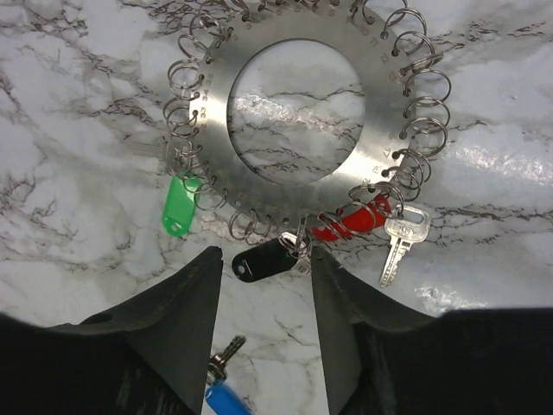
- If x-coordinates increased from the right edge toward the left edge, would the black key at (263, 259) have a lower x-coordinate than the red key at (350, 220)? Return JSON.
- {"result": "no"}
- In standard pixel coordinates, does the silver blade have a smaller x-coordinate than the black key at (263, 259)? Return JSON.
- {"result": "no"}
- Suppose the red key at (350, 220) got nudged directly toward the green key at (177, 212). Would it move to the left or right in the image? Return JSON.
- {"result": "left"}
- Would the green key at (177, 212) be in the half of this photo touching the neighbouring image if the neighbour went on the left? Return JSON.
- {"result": "yes"}
- Turning the picture 90 degrees anticlockwise into portrait, which half would hold the silver blade, the bottom or top? Return JSON.
- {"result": "top"}
